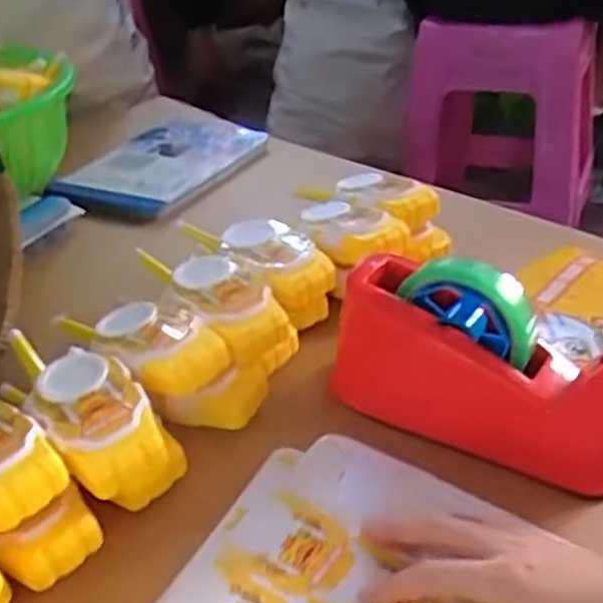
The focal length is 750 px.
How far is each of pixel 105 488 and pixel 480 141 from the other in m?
1.371

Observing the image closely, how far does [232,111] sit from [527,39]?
65.44 inches

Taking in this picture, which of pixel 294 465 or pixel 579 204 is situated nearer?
pixel 294 465

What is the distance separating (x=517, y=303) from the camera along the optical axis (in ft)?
1.542

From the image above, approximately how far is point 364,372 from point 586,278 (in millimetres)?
227

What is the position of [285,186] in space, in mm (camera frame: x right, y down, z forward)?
(-17, -123, 810)

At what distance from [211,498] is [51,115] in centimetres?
55.1

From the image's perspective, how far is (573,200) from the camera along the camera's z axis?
148.8 cm

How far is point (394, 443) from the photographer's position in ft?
1.669

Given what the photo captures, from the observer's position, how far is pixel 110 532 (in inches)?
17.95

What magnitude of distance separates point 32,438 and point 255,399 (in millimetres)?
158

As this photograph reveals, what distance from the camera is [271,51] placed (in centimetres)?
247.3

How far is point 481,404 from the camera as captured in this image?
48.8 cm

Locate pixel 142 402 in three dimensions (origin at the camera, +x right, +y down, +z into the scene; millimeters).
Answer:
(-98, 62, 458)

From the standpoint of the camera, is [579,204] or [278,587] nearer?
[278,587]

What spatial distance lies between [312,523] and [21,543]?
16.9 cm

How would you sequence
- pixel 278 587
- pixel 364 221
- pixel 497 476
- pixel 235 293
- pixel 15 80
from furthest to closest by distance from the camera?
1. pixel 15 80
2. pixel 364 221
3. pixel 235 293
4. pixel 497 476
5. pixel 278 587

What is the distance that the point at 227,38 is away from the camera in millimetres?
2418

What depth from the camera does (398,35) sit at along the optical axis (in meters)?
1.522

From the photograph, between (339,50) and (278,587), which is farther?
(339,50)

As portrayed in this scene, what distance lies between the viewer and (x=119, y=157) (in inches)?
38.26

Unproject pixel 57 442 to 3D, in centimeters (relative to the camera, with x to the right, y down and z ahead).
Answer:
(-14.5, 8.4, 44.2)

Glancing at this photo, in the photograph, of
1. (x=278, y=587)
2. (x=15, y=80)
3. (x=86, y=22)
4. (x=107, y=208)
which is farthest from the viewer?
(x=86, y=22)
